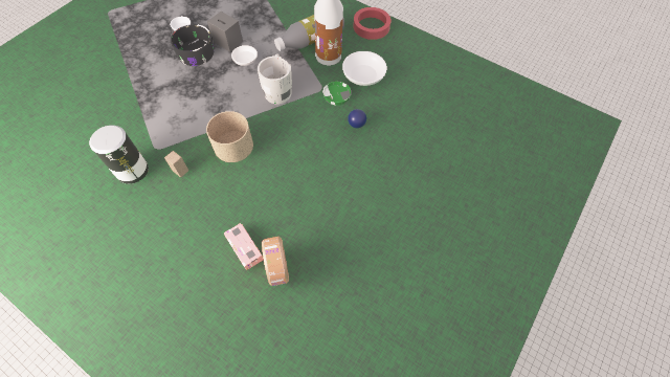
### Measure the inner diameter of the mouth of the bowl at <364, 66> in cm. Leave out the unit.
10

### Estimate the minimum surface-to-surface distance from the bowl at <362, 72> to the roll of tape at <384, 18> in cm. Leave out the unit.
8

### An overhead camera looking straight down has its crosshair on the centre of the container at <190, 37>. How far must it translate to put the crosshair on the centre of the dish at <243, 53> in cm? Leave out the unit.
13

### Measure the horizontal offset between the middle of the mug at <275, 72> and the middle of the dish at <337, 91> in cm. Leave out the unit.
14

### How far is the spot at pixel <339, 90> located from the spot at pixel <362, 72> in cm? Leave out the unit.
8

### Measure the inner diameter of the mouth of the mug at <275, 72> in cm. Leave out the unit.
7

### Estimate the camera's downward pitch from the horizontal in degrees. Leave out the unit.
61

